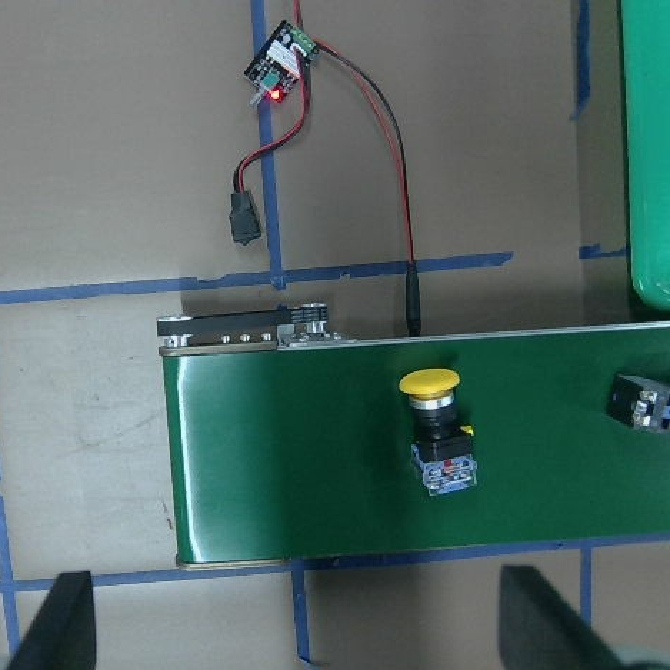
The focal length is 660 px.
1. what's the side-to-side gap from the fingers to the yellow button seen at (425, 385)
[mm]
right 110 mm
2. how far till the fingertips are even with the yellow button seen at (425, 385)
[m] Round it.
approximately 0.29 m
